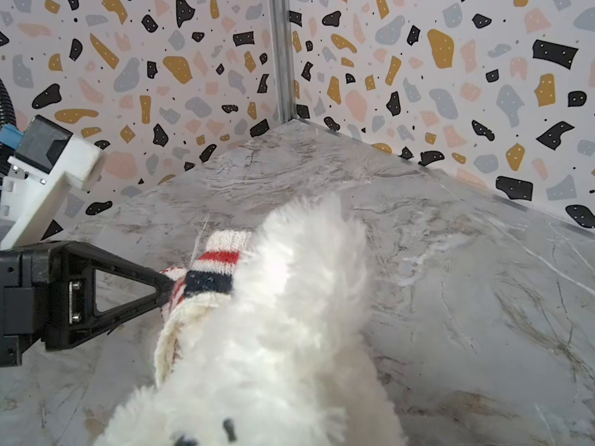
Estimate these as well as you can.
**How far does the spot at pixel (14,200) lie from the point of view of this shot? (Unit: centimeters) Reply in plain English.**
The spot at pixel (14,200) has a depth from the camera of 24.6 cm.

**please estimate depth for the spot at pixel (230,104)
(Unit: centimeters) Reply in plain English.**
Looking through the camera, the spot at pixel (230,104) is about 82.7 cm away.

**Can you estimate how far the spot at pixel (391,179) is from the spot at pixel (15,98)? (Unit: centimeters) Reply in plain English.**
In the real scene, the spot at pixel (15,98) and the spot at pixel (391,179) are separated by 62.0 cm, point to point.

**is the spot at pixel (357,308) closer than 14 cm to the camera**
yes

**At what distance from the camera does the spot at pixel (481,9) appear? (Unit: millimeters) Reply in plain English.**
The depth of the spot at pixel (481,9) is 550 mm.

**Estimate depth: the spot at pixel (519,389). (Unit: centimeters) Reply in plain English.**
The distance from the camera to the spot at pixel (519,389) is 37.0 cm.

